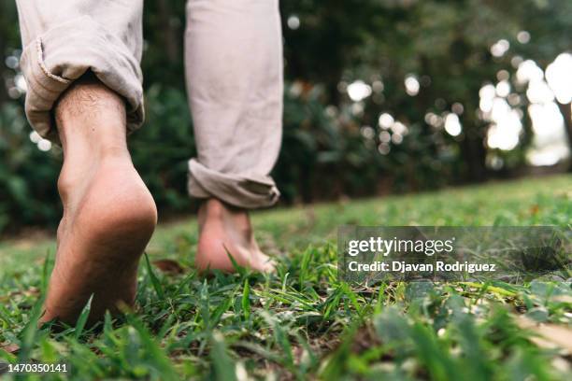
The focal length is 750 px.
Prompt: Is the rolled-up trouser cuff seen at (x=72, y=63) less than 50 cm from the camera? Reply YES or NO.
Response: NO

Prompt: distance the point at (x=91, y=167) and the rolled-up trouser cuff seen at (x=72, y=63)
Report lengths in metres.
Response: 0.104 m

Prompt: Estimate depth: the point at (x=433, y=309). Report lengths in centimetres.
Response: 63.6 cm

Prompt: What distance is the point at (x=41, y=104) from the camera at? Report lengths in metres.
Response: 0.773 m

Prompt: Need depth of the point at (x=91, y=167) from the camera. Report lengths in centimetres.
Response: 73.5 cm

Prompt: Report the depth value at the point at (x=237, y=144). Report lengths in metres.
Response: 0.953 m

